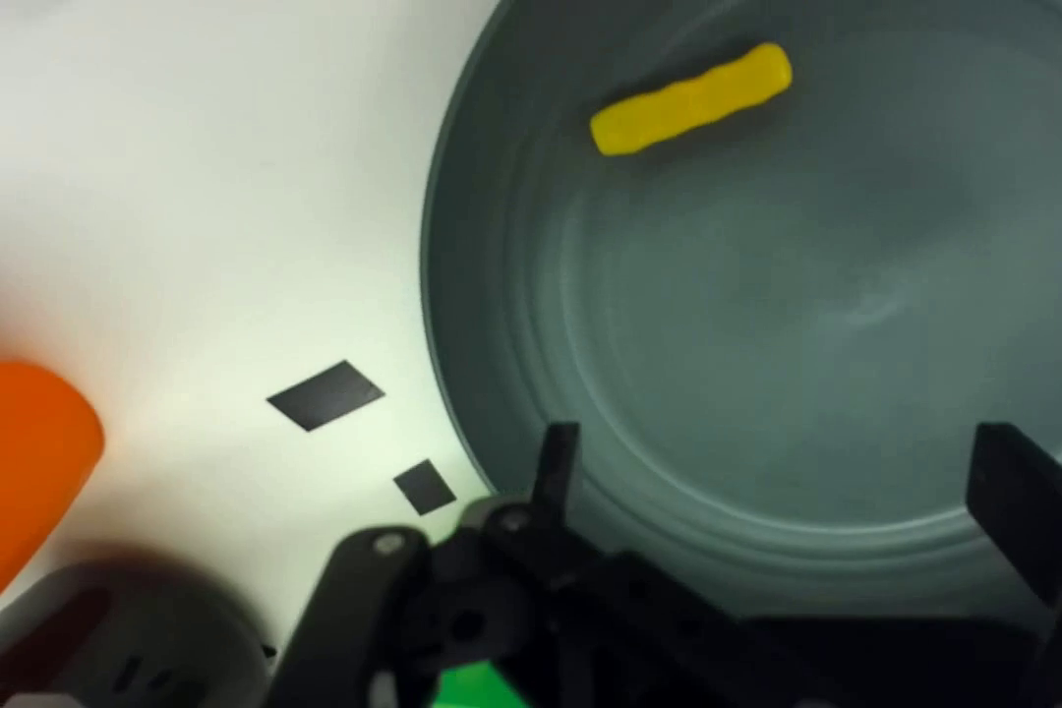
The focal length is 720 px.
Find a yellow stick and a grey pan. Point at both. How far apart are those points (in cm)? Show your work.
Yellow stick: pixel (692, 98), depth ≈ 18.9 cm
Grey pan: pixel (884, 245), depth ≈ 21.5 cm
Gap across the image ≈ 6.9 cm
Depth gap = 21.5 - 18.9 = 2.6 cm
Straight-line distance = sqrt(gap across the image^2 + depth gap^2) = sqrt(6.9^2 + 2.6^2) = 7.4 cm
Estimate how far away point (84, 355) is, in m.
0.256
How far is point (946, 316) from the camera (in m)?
0.224
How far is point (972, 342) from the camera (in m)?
0.227
